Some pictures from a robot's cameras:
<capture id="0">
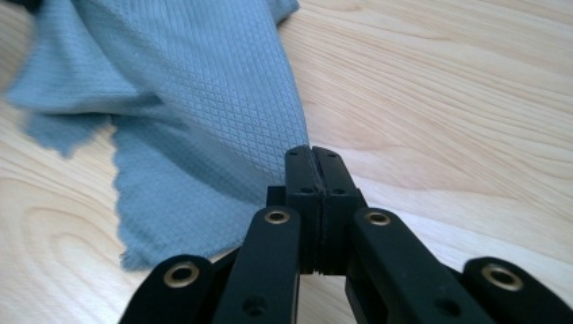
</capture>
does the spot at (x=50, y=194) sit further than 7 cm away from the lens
yes
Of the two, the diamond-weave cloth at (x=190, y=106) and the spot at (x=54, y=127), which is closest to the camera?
the diamond-weave cloth at (x=190, y=106)
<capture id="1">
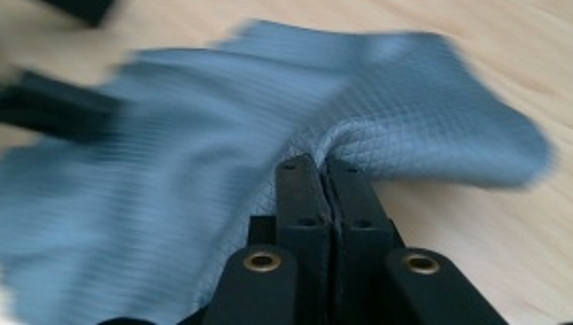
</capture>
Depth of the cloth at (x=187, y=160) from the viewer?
17.3 cm
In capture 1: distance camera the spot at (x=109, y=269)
15.0 cm
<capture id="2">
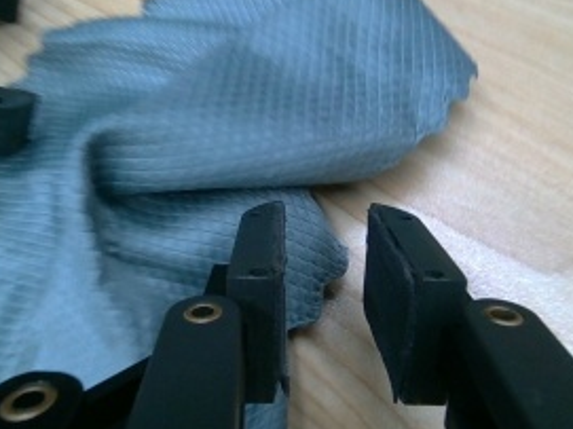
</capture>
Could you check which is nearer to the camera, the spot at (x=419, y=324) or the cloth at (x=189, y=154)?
the spot at (x=419, y=324)
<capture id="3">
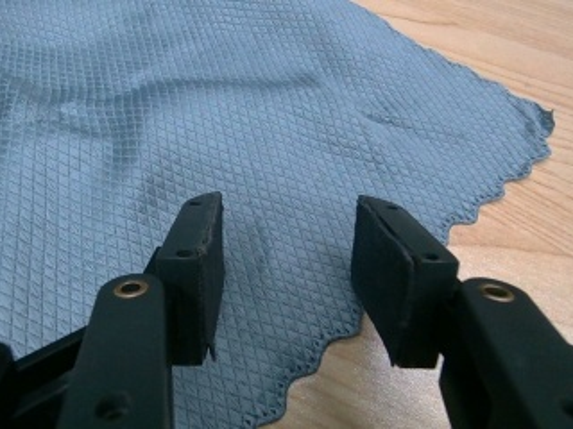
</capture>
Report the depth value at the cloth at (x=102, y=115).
13.0 cm
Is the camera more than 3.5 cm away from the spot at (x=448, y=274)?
yes
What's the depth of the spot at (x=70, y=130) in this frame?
12.6 cm
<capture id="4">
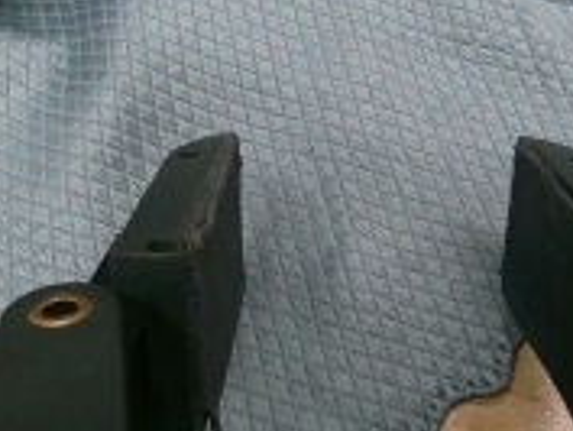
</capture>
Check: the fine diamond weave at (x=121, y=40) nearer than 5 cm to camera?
no
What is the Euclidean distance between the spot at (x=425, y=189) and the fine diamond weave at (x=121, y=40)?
6.1 cm
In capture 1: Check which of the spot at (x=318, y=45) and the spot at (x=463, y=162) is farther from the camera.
the spot at (x=318, y=45)
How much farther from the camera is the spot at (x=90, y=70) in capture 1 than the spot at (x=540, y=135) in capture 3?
4.6 cm
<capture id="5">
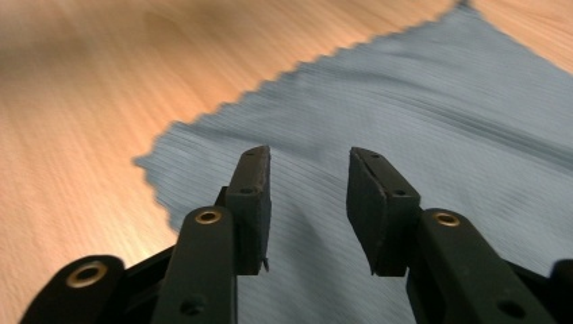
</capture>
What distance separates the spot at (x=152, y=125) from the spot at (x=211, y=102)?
3.4 cm
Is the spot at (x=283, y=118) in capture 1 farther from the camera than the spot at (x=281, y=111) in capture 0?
yes
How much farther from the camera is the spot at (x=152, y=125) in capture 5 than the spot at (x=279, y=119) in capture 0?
4.6 cm
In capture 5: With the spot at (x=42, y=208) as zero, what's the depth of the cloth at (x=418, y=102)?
3.2 cm
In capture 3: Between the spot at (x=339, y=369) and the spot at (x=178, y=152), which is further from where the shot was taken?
the spot at (x=178, y=152)
